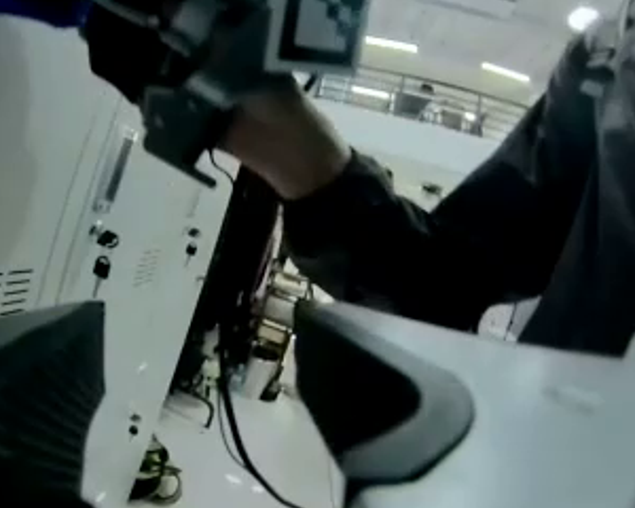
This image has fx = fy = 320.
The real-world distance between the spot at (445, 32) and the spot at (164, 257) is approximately 559.1 centimetres.
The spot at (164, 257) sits 53.3 centimetres from the camera.
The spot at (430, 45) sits 467.7 centimetres from the camera.
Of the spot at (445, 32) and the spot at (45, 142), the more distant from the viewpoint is the spot at (445, 32).
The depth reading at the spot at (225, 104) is 14.4 centimetres.
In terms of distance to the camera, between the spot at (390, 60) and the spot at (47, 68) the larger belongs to the spot at (390, 60).
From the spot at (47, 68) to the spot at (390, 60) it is 582.3 centimetres.
